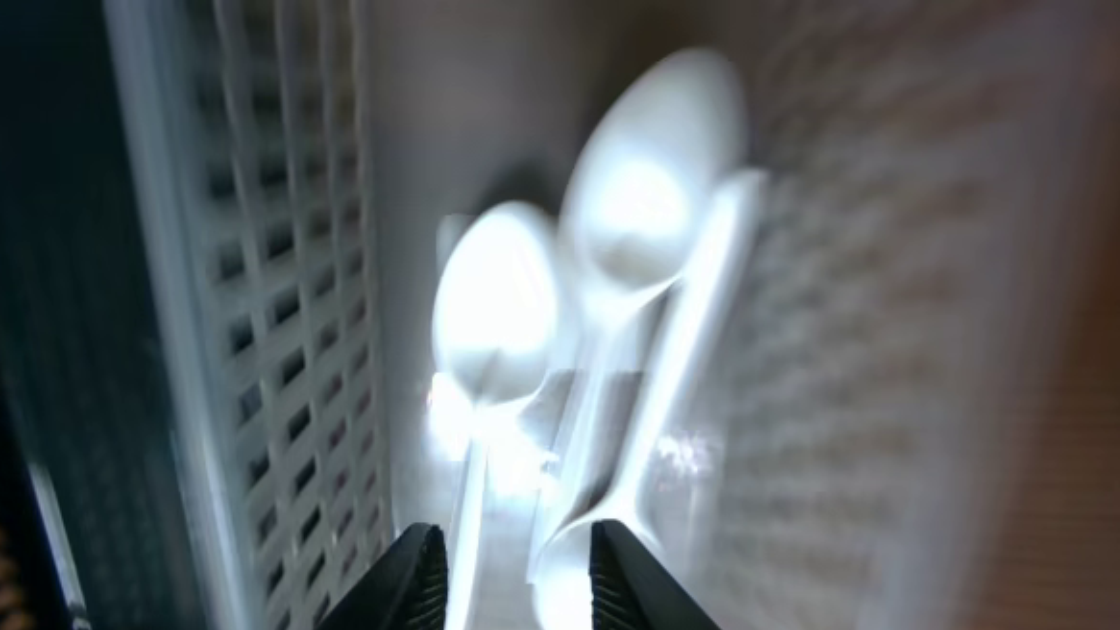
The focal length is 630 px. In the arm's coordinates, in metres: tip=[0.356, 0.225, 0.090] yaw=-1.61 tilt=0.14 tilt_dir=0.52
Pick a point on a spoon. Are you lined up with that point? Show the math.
Spoon: pixel (698, 308)
Spot straight below the gripper: (529, 396)
Gap right in the image ≈ 0.045 m
Gap up in the image ≈ 0.020 m
Image right, in the arm's axes = (cos(yaw), sin(yaw)) = (cos(-1.61), sin(-1.61)) = (-0.039, -0.999)
Image up, in the arm's axes = (-sin(yaw), cos(yaw)) = (0.999, -0.039)
Move = gap right · image right + gap up · image up = 0.045 · (-0.039, -0.999) + 0.020 · (0.999, -0.039) = (0.018, -0.046) m
New position = tip + move = (0.356, 0.225) + (0.018, -0.046) = (0.374, 0.179) m
Length of the move = √(0.018² + (-0.046)²) = 0.049 m
Lined up (within 0.02 m)? 0.049 ≥ 0.02, so no
